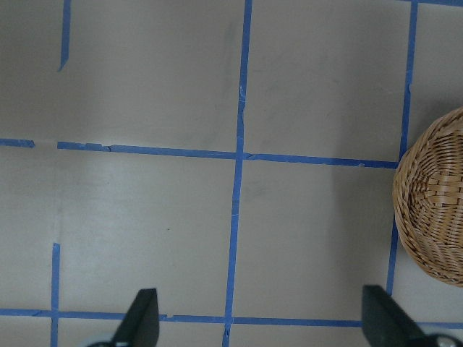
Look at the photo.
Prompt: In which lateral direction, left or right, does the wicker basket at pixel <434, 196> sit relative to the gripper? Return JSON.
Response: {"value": "right"}

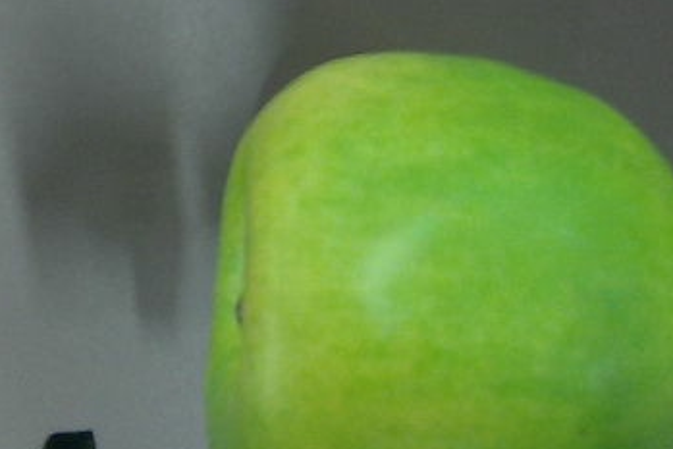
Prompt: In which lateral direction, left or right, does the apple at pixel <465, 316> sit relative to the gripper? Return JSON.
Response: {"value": "right"}

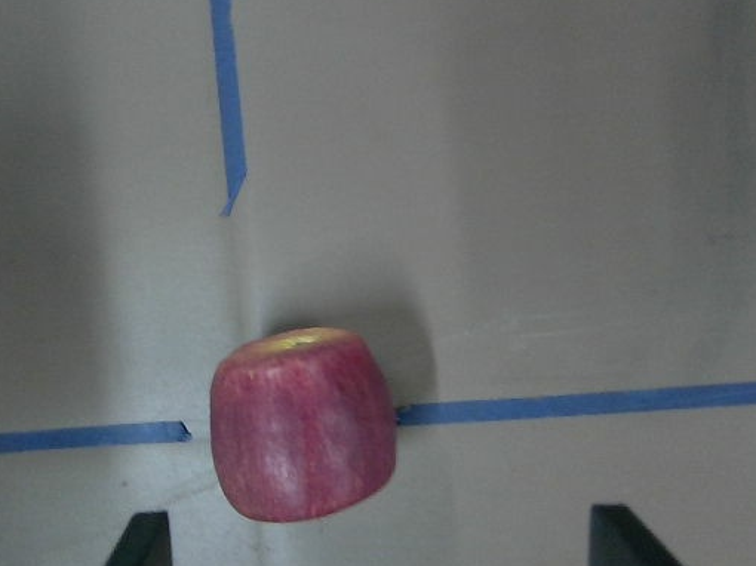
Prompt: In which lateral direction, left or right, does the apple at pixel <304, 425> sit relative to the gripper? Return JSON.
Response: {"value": "left"}

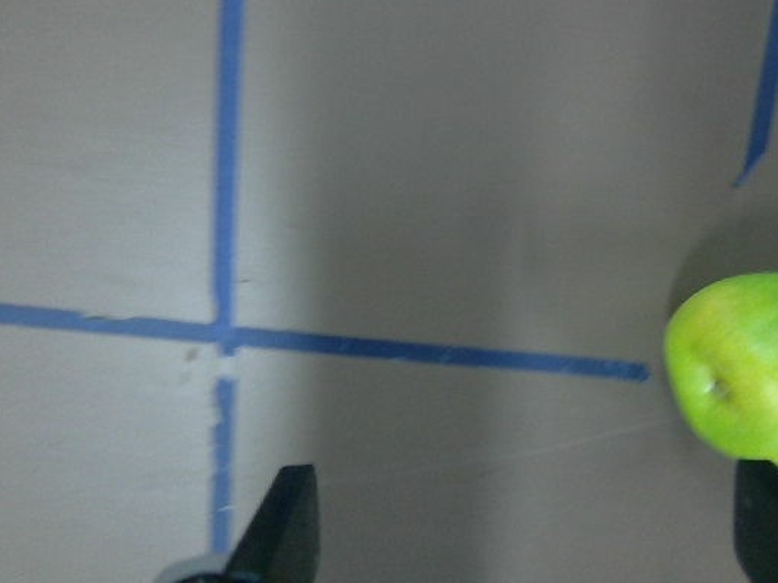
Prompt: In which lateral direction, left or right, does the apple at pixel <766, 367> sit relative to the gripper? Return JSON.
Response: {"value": "right"}

